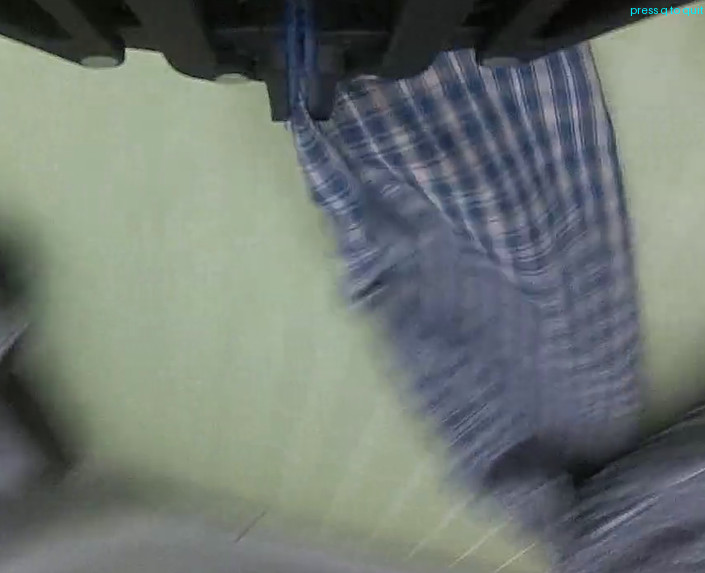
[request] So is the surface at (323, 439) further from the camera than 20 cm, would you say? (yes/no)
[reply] Yes
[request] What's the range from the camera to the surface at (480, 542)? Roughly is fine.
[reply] 48 cm
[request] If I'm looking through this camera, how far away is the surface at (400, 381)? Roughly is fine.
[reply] 33 cm
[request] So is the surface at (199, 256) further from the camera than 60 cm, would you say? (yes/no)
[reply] No
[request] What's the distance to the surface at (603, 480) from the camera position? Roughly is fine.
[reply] 34 cm
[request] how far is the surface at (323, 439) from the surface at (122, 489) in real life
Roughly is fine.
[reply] 18 cm
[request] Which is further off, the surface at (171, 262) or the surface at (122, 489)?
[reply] The surface at (122, 489)
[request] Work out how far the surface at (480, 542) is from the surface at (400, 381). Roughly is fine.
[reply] 23 cm
